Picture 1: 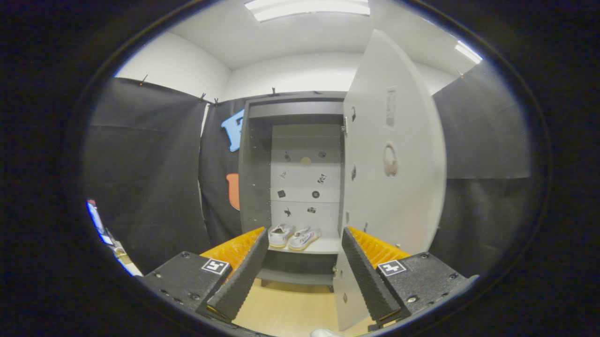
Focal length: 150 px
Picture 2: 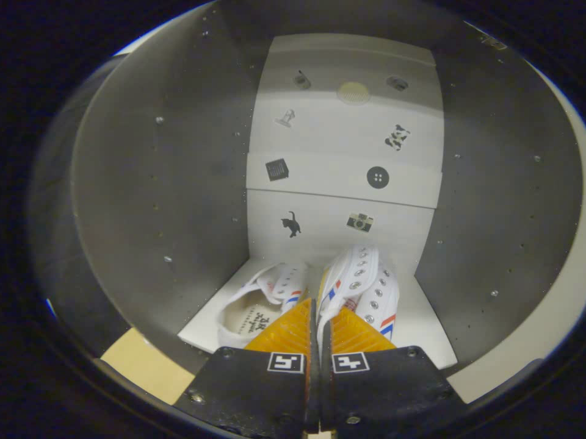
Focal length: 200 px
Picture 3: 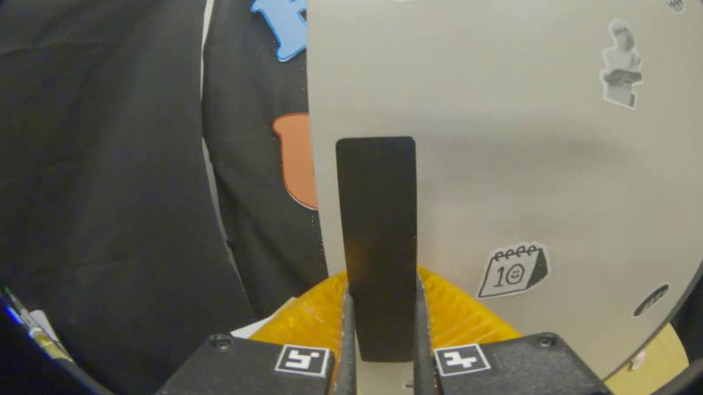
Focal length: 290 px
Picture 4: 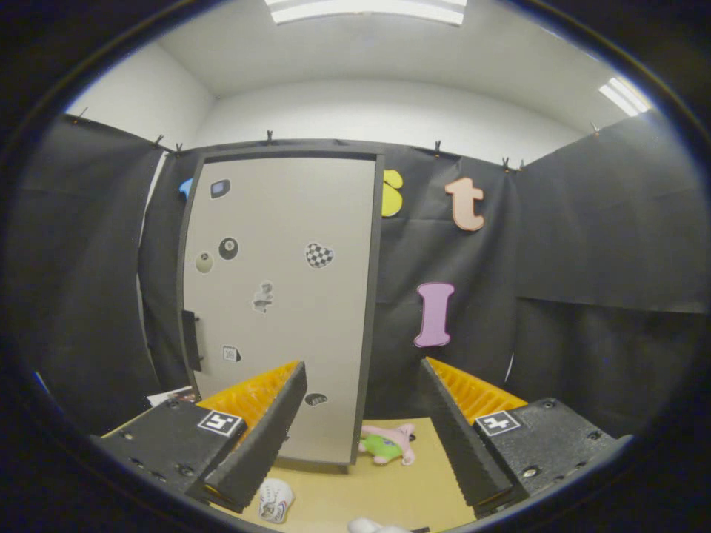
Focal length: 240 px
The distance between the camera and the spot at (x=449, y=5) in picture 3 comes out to 12 centimetres.
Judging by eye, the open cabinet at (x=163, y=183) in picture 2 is 17 centimetres from the camera.
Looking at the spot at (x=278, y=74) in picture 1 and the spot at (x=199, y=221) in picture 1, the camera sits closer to the spot at (x=199, y=221) in picture 1.
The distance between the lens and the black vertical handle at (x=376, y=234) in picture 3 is 13 centimetres.
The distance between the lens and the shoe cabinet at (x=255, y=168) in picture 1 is 59 centimetres.
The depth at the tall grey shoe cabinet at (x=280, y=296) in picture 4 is 39 centimetres.
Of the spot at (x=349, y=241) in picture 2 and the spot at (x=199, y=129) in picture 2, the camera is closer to the spot at (x=199, y=129) in picture 2.
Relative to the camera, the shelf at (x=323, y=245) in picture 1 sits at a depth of 54 centimetres.
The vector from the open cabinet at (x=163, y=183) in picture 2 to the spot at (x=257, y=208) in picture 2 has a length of 21 centimetres.
